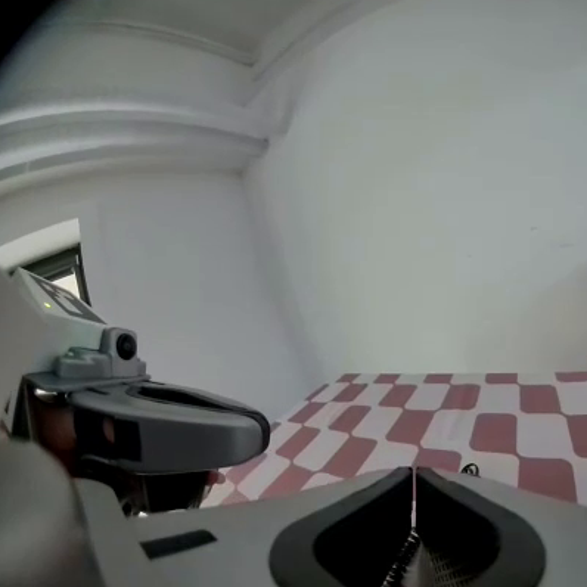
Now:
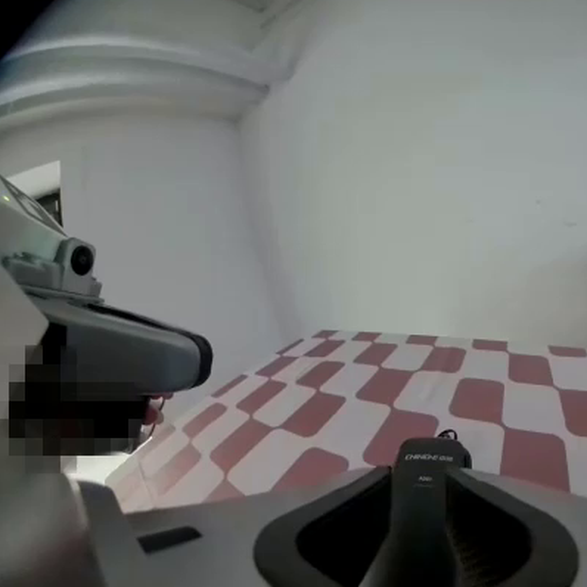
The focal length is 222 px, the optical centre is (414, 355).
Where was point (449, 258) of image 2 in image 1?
[455, 292]
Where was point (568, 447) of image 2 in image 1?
[576, 469]
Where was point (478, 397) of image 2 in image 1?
[494, 430]
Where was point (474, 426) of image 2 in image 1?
[492, 459]
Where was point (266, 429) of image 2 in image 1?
[307, 474]
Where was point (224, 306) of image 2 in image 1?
[246, 351]
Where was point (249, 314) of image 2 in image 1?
[270, 358]
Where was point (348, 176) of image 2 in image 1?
[353, 223]
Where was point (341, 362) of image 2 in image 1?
[367, 405]
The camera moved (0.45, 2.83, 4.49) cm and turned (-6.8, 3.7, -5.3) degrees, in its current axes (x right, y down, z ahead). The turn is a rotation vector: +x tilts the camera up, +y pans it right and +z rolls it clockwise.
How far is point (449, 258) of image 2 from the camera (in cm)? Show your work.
In image 1: (455, 292)
Lens distortion: small
With the camera's turn undone = (455, 292) rotated by (6.8, -3.7, 5.3) degrees = (449, 267)
Parallax in y = 267 − 258 = 9 px, too small to triangulate
Depth by eye ≈ 87.6 cm
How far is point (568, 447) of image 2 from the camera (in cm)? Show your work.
In image 1: (576, 469)
Lens distortion: too large to triangulate
Depth by eye ≈ 19.2 cm
